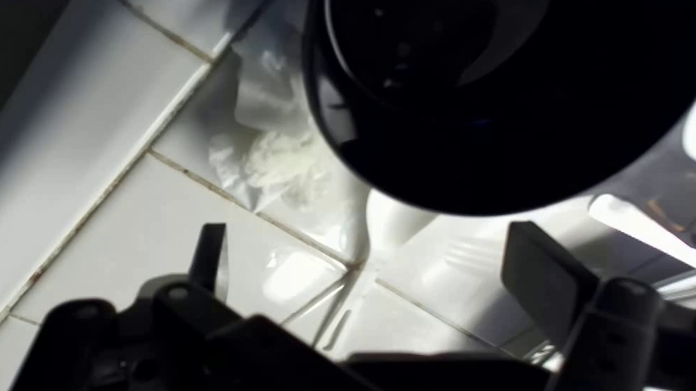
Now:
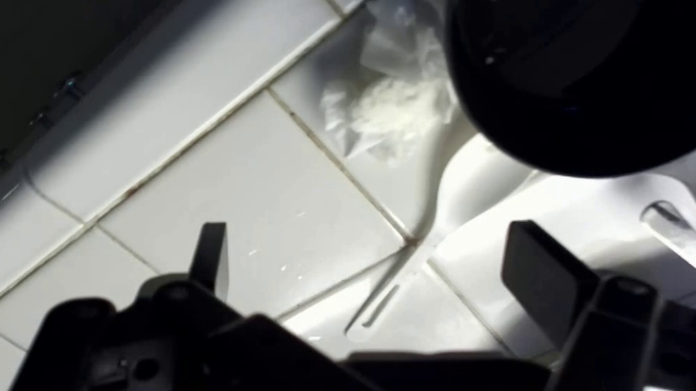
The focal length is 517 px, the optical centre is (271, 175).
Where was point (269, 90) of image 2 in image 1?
[152, 152]
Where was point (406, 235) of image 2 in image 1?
[346, 262]
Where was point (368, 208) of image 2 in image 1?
[298, 245]
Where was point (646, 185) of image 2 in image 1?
hidden
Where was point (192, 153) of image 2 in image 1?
[89, 228]
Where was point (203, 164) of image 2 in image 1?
[104, 237]
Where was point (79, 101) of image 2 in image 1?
out of view
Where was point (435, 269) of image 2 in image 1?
[386, 286]
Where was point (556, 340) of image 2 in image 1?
on the gripper
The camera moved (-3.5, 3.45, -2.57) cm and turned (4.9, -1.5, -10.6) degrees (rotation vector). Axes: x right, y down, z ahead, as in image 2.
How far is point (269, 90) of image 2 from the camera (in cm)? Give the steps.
Same point in image 1: (152, 152)
Lens distortion: small
With the camera's turn undone = (152, 152) rotated by (-4.9, 1.5, 10.6) degrees = (168, 176)
Shift in x = 168 - 269 = -101 px
Pixels from centre = 168 - 271 = -103 px
Depth = (focal length * move right - pixels from centre * move ahead) / shift = (517 * (-3.5) - (-103) * (-2.57)) / (-101) = (-1809.5 - 264.71) / (-101) = -2074.21 / (-101) = 20.5 cm
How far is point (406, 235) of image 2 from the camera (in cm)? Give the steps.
Same point in image 1: (346, 262)
Lens distortion: small
With the camera's turn undone = (346, 262) rotated by (-4.9, 1.5, 10.6) degrees = (340, 322)
Shift in y = 322 - 235 = 87 px
Pixels from centre = 322 - 175 = 147 px
Depth = (focal length * move down - pixels from centre * move ahead) / shift = (517 * 3.45 - 147 * (-2.57)) / 87 = (1783.65 - (-377.79)) / 87 = 2161.44 / 87 = 24.8 cm
